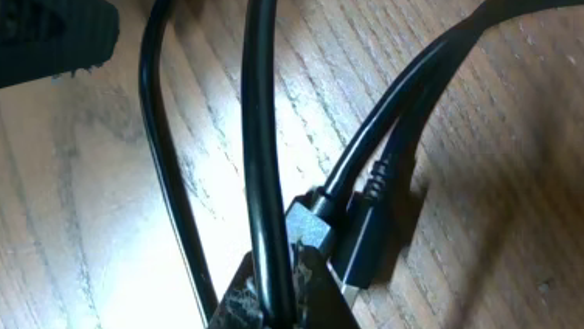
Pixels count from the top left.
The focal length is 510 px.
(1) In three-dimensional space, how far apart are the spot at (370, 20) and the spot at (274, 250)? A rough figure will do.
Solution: 8 centimetres
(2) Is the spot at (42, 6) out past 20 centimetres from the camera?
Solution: no
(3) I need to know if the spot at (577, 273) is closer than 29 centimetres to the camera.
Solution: yes
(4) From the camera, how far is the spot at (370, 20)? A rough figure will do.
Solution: 13 centimetres
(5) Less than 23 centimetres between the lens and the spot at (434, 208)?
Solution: yes
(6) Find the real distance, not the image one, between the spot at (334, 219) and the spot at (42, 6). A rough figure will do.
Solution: 9 centimetres
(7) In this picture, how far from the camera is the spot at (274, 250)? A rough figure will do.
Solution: 8 centimetres
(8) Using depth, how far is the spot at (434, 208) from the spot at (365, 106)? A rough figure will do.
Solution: 3 centimetres
